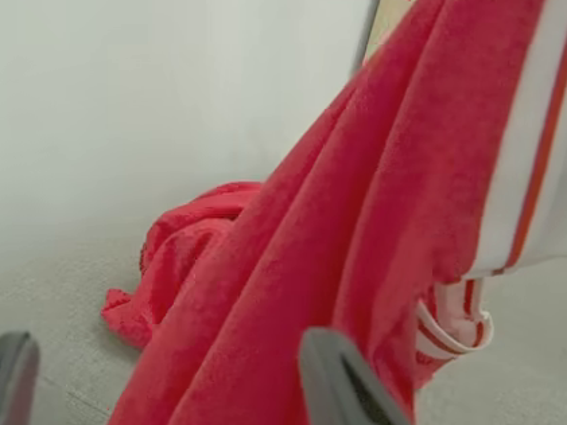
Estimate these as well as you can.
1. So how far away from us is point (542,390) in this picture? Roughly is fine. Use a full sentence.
Seen from the camera, point (542,390) lies at a depth of 53 cm.
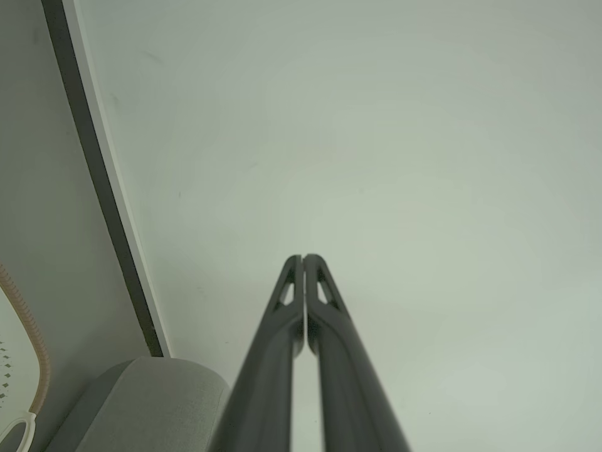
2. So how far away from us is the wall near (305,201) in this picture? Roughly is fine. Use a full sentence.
Seen from the camera, the wall near (305,201) lies at a depth of 70 cm.
